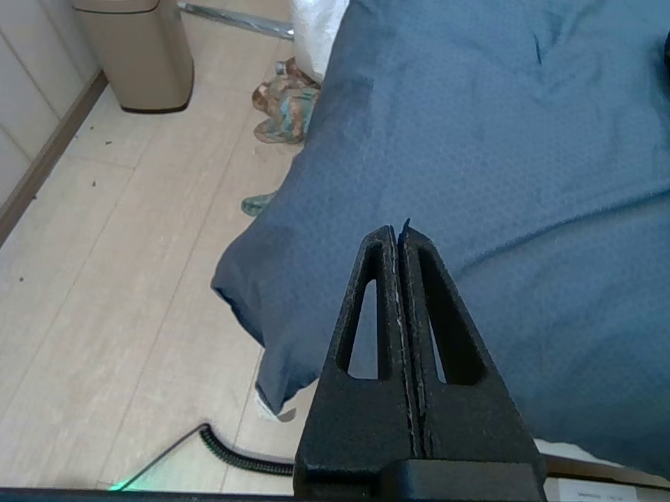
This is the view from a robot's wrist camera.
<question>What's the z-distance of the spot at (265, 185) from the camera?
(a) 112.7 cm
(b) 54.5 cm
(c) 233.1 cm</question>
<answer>(a) 112.7 cm</answer>
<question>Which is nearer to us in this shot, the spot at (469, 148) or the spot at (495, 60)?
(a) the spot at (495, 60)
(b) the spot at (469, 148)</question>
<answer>(b) the spot at (469, 148)</answer>
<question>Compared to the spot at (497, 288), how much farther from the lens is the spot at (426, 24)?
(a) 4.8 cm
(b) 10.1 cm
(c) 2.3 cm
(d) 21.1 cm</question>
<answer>(b) 10.1 cm</answer>
